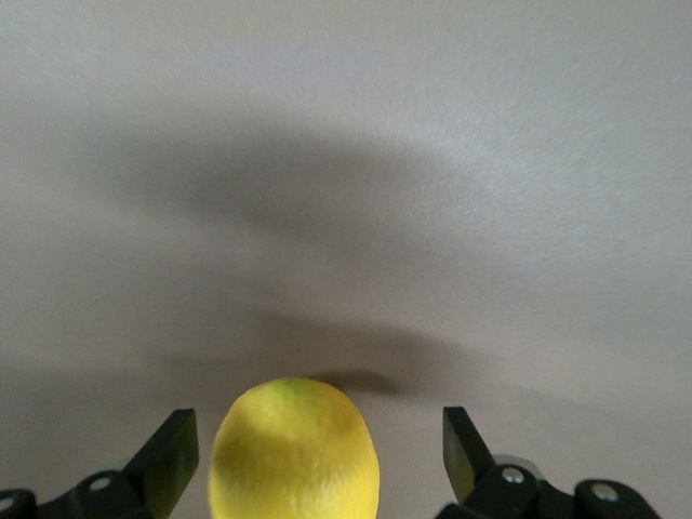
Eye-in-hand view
(1) fingers to the lemon how far
A: 3.2 cm B: 4.7 cm C: 9.7 cm D: 6.7 cm
Solution: A: 3.2 cm
